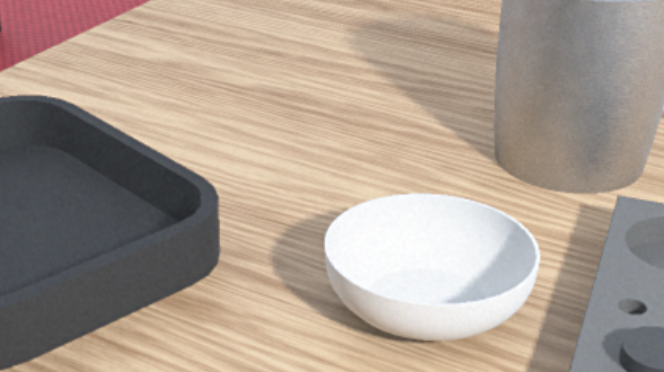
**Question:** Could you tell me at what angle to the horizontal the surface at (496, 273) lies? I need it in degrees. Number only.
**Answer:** 43

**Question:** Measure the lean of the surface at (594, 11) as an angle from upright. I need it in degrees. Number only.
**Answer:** 0

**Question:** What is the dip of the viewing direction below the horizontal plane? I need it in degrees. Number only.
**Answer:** 28

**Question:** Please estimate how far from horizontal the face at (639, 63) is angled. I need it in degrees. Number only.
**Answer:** 89

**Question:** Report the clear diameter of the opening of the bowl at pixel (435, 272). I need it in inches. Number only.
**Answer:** 3

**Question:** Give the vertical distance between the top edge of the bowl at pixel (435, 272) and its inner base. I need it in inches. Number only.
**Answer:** 1

